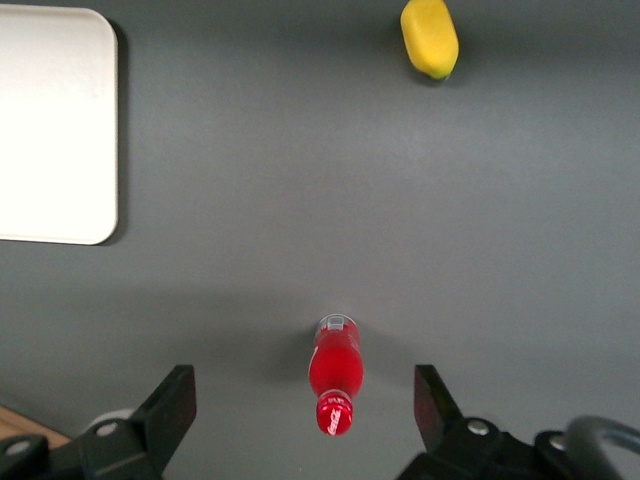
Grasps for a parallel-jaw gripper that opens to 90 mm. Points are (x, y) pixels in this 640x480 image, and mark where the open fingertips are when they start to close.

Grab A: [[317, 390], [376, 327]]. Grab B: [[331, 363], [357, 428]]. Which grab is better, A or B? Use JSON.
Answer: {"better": "B", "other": "finger_hits_object"}

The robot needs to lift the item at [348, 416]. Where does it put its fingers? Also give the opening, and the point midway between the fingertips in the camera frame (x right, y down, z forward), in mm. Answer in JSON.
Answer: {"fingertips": [[303, 392], [364, 392]], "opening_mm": 50, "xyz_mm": [7, 126, 316]}

